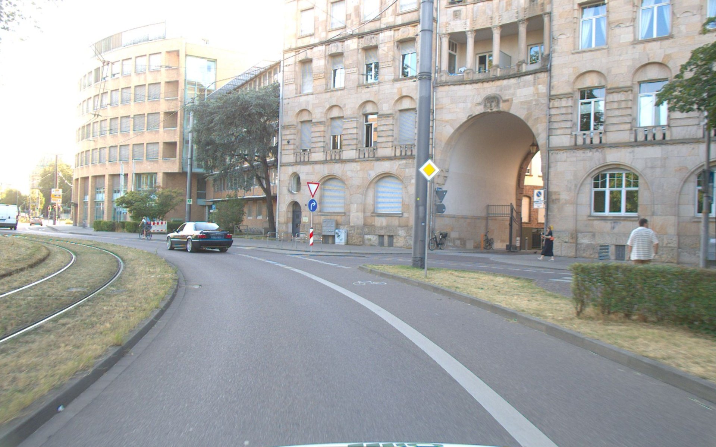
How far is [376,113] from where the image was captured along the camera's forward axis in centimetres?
3987

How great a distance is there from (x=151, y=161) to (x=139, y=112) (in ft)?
21.4

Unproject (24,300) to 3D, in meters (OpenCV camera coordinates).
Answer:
(-6.00, 1.35, 10.63)

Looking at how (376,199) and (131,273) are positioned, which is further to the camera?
(376,199)

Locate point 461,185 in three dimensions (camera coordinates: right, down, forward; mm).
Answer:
(6359, -2132, 39247)

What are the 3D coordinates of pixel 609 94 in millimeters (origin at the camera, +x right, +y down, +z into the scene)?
(12337, -5993, 30179)

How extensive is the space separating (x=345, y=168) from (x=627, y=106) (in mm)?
18285

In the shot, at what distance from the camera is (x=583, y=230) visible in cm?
3112

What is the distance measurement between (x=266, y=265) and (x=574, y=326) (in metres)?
14.7

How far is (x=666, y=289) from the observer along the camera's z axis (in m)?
8.47

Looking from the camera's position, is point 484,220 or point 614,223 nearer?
point 614,223

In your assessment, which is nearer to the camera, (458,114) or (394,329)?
(394,329)

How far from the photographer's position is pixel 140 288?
12.5m

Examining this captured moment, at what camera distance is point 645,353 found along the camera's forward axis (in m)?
6.53

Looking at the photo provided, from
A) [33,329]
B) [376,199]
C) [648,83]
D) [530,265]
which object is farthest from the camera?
[376,199]

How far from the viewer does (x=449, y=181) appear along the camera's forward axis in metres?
38.2

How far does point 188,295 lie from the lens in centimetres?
1253

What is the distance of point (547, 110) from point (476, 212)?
10102mm

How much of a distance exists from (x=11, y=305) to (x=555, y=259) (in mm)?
24340

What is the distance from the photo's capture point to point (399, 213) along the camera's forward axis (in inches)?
1507

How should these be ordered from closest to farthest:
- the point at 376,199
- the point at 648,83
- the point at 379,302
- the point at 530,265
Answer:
the point at 379,302, the point at 530,265, the point at 648,83, the point at 376,199

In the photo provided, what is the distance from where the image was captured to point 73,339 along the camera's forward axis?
7140mm

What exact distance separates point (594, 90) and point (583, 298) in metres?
28.3
